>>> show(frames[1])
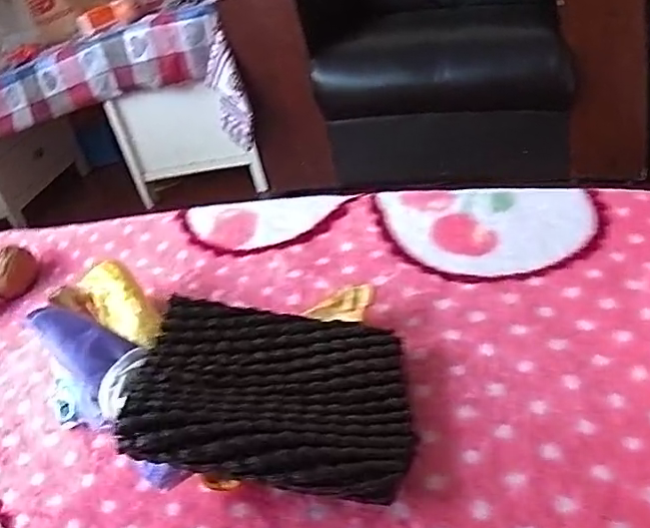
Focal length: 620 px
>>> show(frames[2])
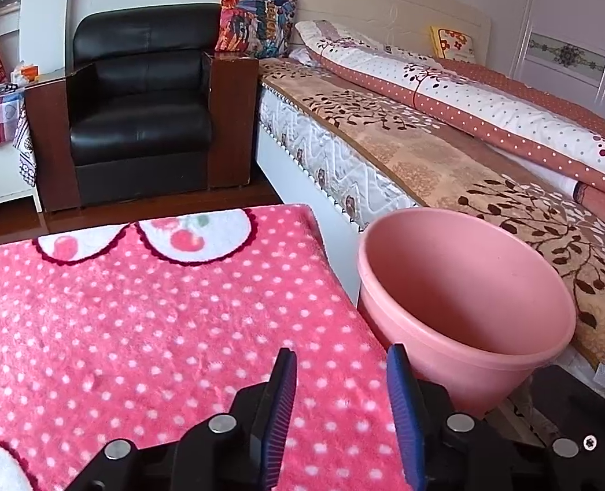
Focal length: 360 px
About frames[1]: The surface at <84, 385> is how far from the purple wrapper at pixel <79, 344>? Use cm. 1.7 centimeters
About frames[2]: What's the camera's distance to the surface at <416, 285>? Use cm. 42.3 centimeters
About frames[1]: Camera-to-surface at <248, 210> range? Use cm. 36.6 centimeters
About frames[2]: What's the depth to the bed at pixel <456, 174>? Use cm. 55.9 centimeters
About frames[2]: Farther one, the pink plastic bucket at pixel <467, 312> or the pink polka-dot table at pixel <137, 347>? The pink plastic bucket
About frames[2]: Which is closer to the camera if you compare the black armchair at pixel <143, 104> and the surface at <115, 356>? The surface at <115, 356>
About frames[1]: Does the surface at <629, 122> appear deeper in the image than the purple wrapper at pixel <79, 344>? Yep
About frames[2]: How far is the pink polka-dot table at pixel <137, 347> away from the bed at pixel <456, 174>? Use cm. 53.7 centimeters
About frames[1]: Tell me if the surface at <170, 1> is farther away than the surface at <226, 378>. Yep
